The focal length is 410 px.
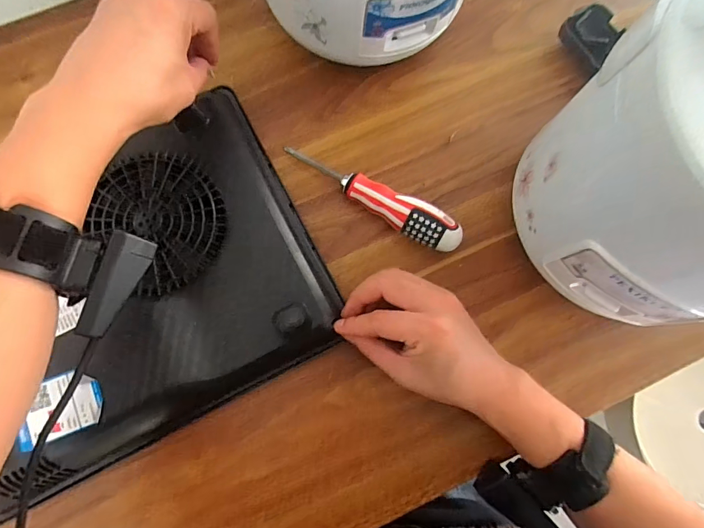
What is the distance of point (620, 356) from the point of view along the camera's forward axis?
0.399 metres

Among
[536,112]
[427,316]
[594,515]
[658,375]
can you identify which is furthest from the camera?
[536,112]

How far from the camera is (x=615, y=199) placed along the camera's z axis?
292 millimetres

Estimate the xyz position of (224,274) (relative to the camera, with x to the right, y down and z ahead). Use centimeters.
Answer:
(-10.7, 0.9, 33.9)

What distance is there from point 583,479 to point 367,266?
0.759ft

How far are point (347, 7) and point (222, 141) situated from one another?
0.153 m

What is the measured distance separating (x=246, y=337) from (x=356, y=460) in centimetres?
14.2

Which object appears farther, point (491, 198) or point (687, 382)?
point (687, 382)

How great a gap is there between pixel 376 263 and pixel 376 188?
0.230ft

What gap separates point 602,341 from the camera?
0.401 m

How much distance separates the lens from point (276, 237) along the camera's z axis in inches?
13.81

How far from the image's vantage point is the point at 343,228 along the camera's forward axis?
0.397 meters

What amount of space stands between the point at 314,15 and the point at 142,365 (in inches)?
12.69

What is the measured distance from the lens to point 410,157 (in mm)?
416

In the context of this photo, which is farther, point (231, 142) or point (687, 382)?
point (687, 382)

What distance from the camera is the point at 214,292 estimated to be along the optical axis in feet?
1.099

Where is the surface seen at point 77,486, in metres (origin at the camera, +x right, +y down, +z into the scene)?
(-0.231, 0.187, 0.334)

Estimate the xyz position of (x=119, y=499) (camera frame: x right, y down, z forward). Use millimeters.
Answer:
(-196, 197, 336)

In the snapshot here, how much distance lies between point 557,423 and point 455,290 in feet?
0.445

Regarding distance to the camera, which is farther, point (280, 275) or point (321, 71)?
point (321, 71)

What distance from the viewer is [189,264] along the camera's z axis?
32.9 centimetres

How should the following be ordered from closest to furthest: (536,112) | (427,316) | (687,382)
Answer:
(427,316)
(536,112)
(687,382)

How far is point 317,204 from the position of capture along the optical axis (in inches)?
15.68
